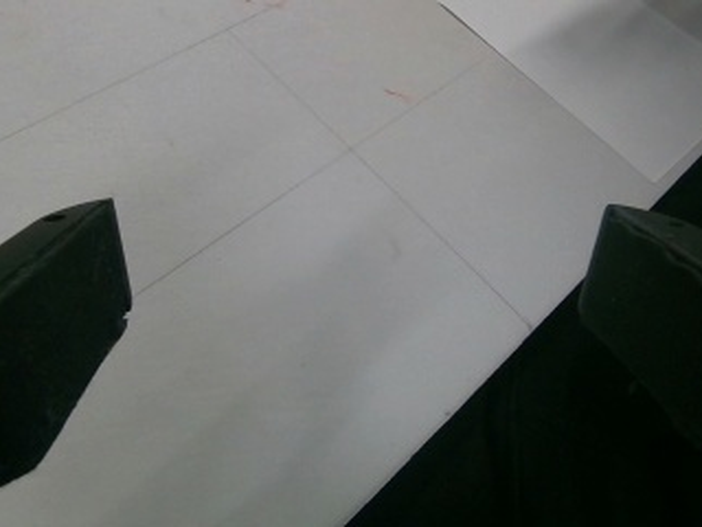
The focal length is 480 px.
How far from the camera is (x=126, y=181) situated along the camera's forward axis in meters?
0.190

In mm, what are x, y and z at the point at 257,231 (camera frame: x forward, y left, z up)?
(191, 38, 13)

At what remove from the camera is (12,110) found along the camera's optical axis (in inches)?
7.66

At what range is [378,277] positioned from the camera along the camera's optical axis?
0.191m

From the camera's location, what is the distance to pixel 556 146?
0.235m

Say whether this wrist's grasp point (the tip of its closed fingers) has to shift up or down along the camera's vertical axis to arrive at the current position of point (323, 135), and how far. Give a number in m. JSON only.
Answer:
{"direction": "up", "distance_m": 0.054}

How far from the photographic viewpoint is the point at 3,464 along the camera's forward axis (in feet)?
0.195

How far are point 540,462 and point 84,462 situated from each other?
15.8cm

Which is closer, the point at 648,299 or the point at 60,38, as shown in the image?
the point at 648,299

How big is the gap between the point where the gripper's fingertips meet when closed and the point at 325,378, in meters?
0.079

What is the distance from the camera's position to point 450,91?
239 mm

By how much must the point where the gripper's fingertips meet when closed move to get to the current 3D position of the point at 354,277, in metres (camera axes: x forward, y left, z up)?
(0.082, -0.003, -0.010)

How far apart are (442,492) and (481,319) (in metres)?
0.066

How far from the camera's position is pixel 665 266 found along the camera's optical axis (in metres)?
0.074

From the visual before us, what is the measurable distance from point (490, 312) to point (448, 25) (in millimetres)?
162

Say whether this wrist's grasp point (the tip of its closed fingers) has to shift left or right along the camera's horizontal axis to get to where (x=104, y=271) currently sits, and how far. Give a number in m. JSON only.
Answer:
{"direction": "left", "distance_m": 0.041}

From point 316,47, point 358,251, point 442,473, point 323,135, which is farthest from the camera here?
point 316,47

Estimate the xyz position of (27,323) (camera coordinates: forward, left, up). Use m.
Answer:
(0.062, 0.044, -0.008)

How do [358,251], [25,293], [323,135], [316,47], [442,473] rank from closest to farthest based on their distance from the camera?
[25,293]
[442,473]
[358,251]
[323,135]
[316,47]

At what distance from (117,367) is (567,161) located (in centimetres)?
21.5

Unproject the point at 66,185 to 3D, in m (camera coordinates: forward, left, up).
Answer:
(0.185, 0.115, 0.031)

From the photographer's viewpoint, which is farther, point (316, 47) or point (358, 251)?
point (316, 47)

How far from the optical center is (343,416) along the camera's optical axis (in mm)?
167

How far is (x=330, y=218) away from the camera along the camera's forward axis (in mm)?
199

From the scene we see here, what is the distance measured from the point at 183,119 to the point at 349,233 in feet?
0.297

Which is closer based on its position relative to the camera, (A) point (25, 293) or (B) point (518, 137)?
(A) point (25, 293)

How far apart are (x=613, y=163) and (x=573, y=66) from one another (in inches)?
2.42
